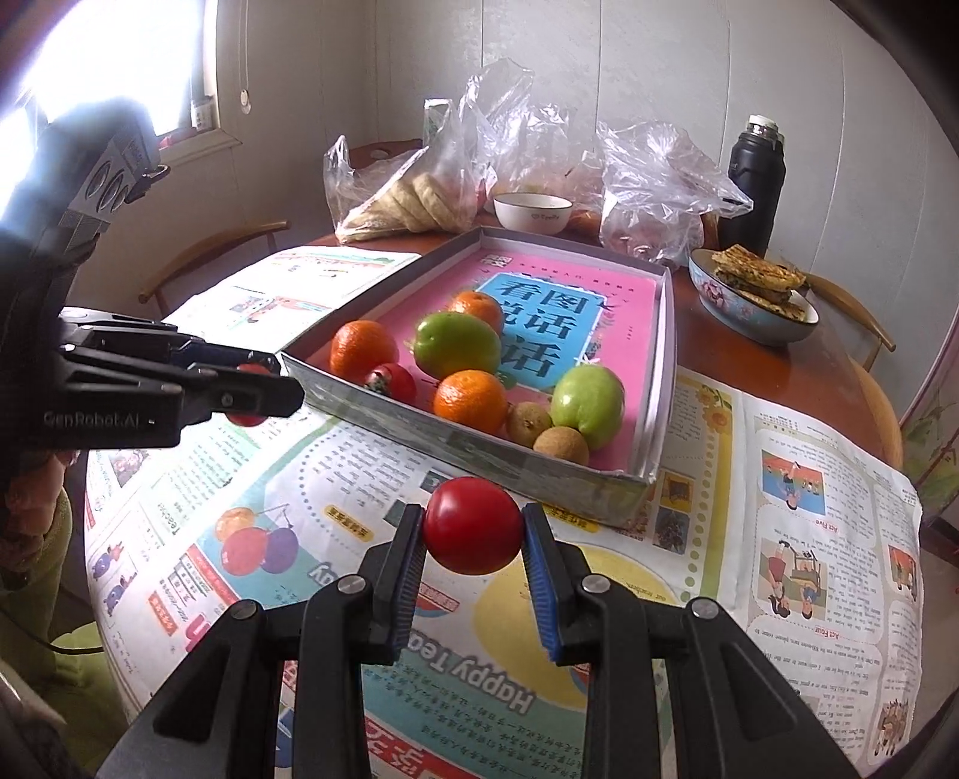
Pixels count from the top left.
Prompt: what sideways direction should the patterned bowl at pixel column 750, row 320 move in to be centred in the image horizontally?
[a] right
[b] left
Response: b

Prompt: where is the red tomato at pixel column 474, row 523 relative to the patterned bowl at pixel column 750, row 320 in camera left/right, up/down, forward/back terms?
[a] 28.1 cm left, 13.1 cm up, 18.6 cm back
[b] 28.1 cm right, 13.1 cm down, 18.6 cm back
[c] 28.1 cm left, 13.1 cm down, 18.6 cm back
[d] 28.1 cm right, 13.1 cm up, 18.6 cm back
Response: c

Prompt: Assess: is the red tomato at pixel column 474, row 523 too wide for a finger spread of 1 cm?
[a] Yes
[b] No
Response: a

